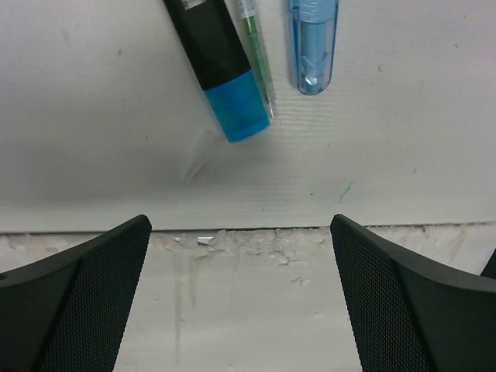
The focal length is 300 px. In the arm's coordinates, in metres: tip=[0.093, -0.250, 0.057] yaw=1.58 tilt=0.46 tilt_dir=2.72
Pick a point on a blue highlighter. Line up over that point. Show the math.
Blue highlighter: pixel (314, 17)
Spot straight below the gripper: (221, 192)
Gap right in the image: about 0.047 m
Gap up in the image: about 0.100 m
Image right, in the arm's axes = (cos(yaw), sin(yaw)) = (cos(1.58), sin(1.58)) = (-0.009, 1.000)
Image up, in the arm's axes = (-sin(yaw), cos(yaw)) = (-1.000, -0.009)
Move = gap right * image right + gap up * image up = 0.047 * (-0.009, 1.000) + 0.100 * (-1.000, -0.009) = (-0.100, 0.046) m
New position = tip + move = (0.093, -0.250) + (-0.100, 0.046) = (-0.007, -0.204) m
Length of the move = sqrt((-0.100)^2 + 0.046^2) = 0.110 m
Lined up already (within 0.02 m)? 0.110 >= 0.02, so no
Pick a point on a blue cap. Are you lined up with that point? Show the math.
Blue cap: pixel (236, 104)
Spot straight below the gripper: (221, 192)
Gap right in the image: about 0.008 m
Gap up in the image: about 0.058 m
Image right, in the arm's axes = (cos(yaw), sin(yaw)) = (cos(1.58), sin(1.58)) = (-0.009, 1.000)
Image up, in the arm's axes = (-sin(yaw), cos(yaw)) = (-1.000, -0.009)
Move = gap right * image right + gap up * image up = 0.008 * (-0.009, 1.000) + 0.058 * (-1.000, -0.009) = (-0.058, 0.007) m
New position = tip + move = (0.093, -0.250) + (-0.058, 0.007) = (0.035, -0.243) m
Length of the move = sqrt((-0.058)^2 + 0.007^2) = 0.058 m
Lined up (within 0.02 m)? 0.058 >= 0.02, so no
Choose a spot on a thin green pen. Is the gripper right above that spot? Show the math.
Thin green pen: pixel (257, 53)
Spot straight below the gripper: (221, 192)
Gap right in the image: about 0.020 m
Gap up in the image: about 0.083 m
Image right, in the arm's axes = (cos(yaw), sin(yaw)) = (cos(1.58), sin(1.58)) = (-0.009, 1.000)
Image up, in the arm's axes = (-sin(yaw), cos(yaw)) = (-1.000, -0.009)
Move = gap right * image right + gap up * image up = 0.020 * (-0.009, 1.000) + 0.083 * (-1.000, -0.009) = (-0.083, 0.019) m
New position = tip + move = (0.093, -0.250) + (-0.083, 0.019) = (0.010, -0.231) m
Length of the move = sqrt((-0.083)^2 + 0.019^2) = 0.085 m
Lined up (within 0.02 m)? 0.085 >= 0.02, so no
